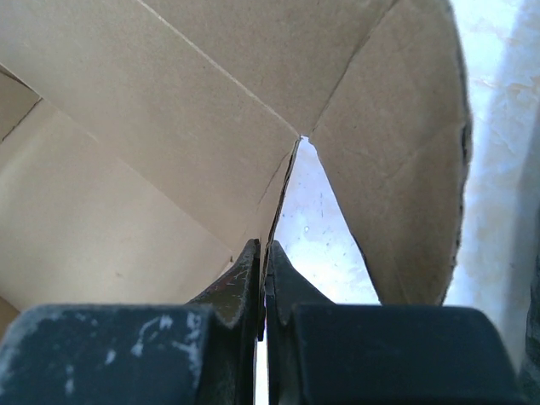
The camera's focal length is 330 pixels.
<question>Is pixel column 468, row 344 nearer to the point the photo was taken from than pixel column 473, row 31?</question>
<answer>yes</answer>
<question>Can you tell if pixel column 112, row 350 is more than 0.06 m away from the camera?</question>
<answer>no</answer>
<question>From the camera, how far is pixel column 238, row 281 in m?</question>
<answer>0.095</answer>
<question>Report the depth value at pixel column 138, row 191. Use m.</question>
<answer>0.329</answer>
<question>Is the separation between pixel column 499, row 307 and the camera under 0.5 m?</question>
<answer>yes</answer>
